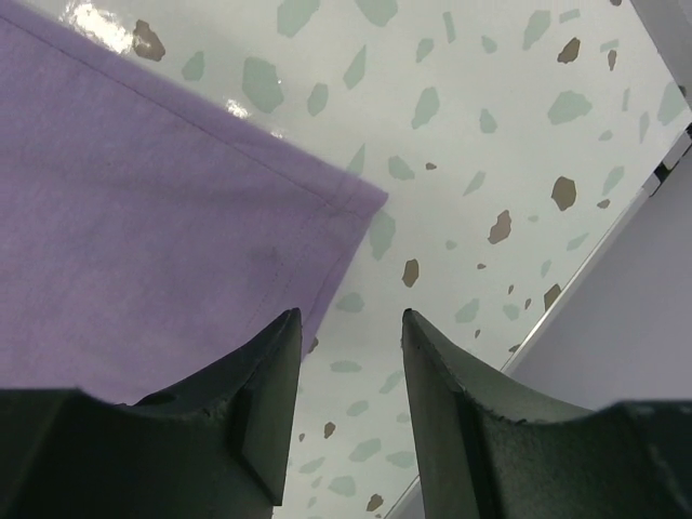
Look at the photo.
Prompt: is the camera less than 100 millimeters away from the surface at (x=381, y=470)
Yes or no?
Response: no

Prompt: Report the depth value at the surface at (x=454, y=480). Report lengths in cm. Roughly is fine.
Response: Estimated at 7 centimeters.

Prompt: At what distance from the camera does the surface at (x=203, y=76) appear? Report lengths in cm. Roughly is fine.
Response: It's about 14 centimeters away.

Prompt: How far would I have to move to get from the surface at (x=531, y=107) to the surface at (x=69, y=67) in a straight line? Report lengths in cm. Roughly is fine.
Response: Somewhere around 17 centimeters.

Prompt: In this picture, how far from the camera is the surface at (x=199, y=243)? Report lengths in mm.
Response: 158 millimeters.

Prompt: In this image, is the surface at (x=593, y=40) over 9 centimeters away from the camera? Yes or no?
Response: yes

